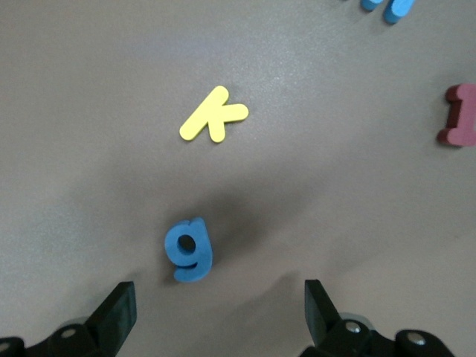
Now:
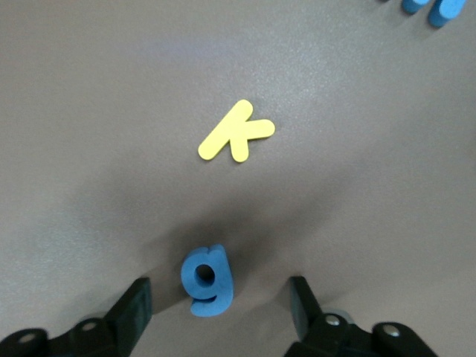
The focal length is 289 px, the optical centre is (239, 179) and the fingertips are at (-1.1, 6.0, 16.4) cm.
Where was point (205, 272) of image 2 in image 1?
[186, 242]
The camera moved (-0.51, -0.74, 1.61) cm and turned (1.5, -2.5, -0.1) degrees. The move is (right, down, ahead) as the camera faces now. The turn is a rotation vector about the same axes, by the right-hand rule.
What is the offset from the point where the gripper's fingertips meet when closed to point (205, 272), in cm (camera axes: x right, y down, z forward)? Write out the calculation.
In image 1: (186, 242)
Lens distortion: small
Without the rotation = (186, 242) rotated by (-1.5, 2.5, 0.1) degrees = (199, 249)
Shift in y = 249 - 272 = -23 px
Pixels from centre = 249 - 179 = 70 px
Depth = (focal length * move down - pixels from centre * move ahead) / shift = (289 * (-0.74) - 70 * 1.61) / (-23) = (-213.86 - 112.7) / (-23) = -326.56 / (-23) = 14.2 cm
Right of the camera = (x - centre x) * depth / focal length = (205 - 239) * 14.2 / 289 = -1.7 cm
Down from the camera = (y - centre y) * depth / focal length = (272 - 179) * 14.2 / 289 = 4.6 cm
From the fingertips = (right, down, depth) - fingertips = (-1.7, 4.6, 14.2) - (-1.1, 6.0, 16.4) = (-0.6, -1.4, -2.2) cm
Between the fingers? maybe
